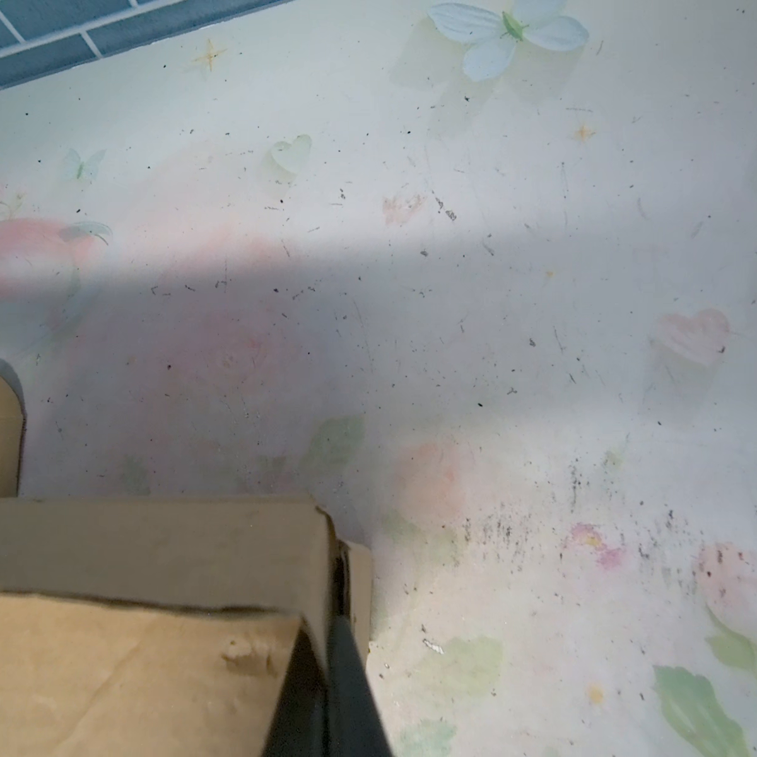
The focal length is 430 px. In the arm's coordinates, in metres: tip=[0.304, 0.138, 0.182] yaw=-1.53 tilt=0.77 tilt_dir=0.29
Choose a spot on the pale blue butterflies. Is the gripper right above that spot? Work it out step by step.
Pale blue butterflies: at (510, 32)
Spot straight below the gripper: (384, 568)
Offset right in the image ≈ 0.114 m
Offset up in the image ≈ 0.362 m
Image right, in the arm's axes = (cos(yaw), sin(yaw)) = (cos(-1.53), sin(-1.53)) = (0.041, -0.999)
Image up, in the arm's axes = (-sin(yaw), cos(yaw)) = (0.999, 0.041)
Move = offset right × image right + offset up × image up = 0.114 × (0.041, -0.999) + 0.362 × (0.999, 0.041) = (0.366, -0.099) m
New position = tip + move = (0.304, 0.138) + (0.366, -0.099) = (0.670, 0.039) m
Distance to move = √(0.366² + (-0.099)²) = 0.379 m
Lined up (within 0.02 m)? 0.379 ≥ 0.02, so no
